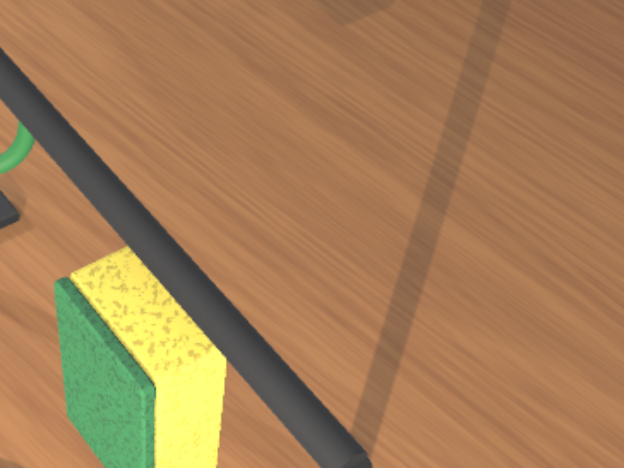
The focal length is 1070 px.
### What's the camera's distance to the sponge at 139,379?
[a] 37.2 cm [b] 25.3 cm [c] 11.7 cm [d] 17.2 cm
a

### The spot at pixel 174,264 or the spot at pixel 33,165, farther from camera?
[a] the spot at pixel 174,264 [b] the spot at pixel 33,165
b

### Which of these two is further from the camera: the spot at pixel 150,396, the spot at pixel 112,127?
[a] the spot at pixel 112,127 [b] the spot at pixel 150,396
a

